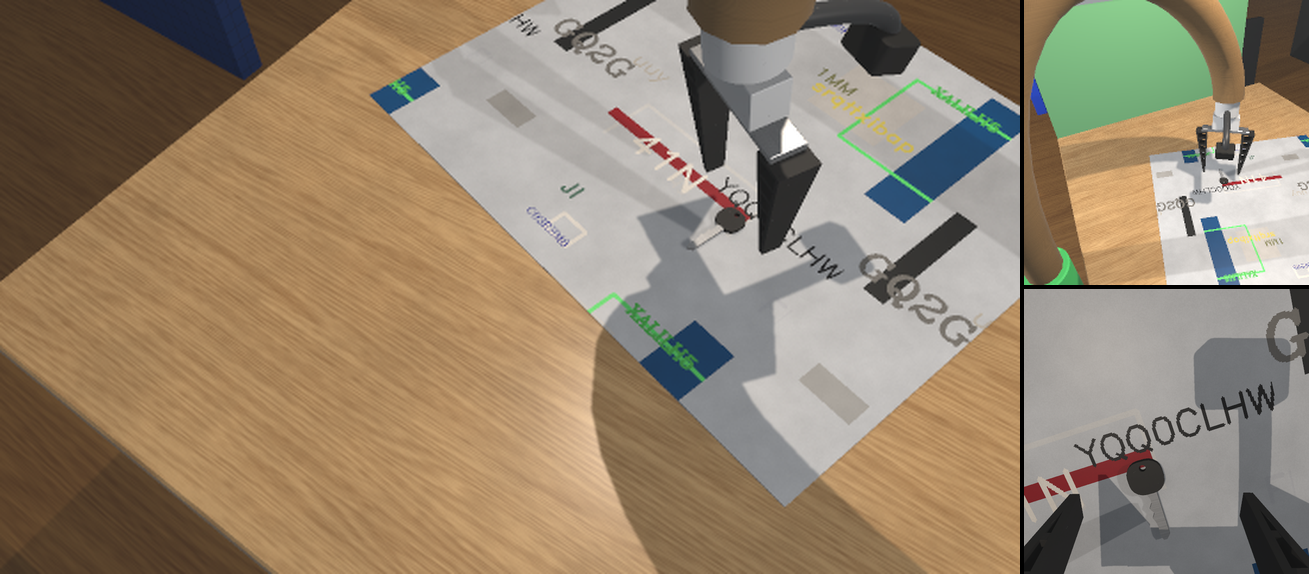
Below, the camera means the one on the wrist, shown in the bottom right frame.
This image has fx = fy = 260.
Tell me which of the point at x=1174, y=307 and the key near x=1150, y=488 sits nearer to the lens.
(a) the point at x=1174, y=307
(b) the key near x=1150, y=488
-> a
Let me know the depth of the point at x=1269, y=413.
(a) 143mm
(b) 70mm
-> a
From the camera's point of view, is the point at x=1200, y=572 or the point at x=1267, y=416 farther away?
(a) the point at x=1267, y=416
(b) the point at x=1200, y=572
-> b
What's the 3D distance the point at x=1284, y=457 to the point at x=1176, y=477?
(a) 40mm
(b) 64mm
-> b
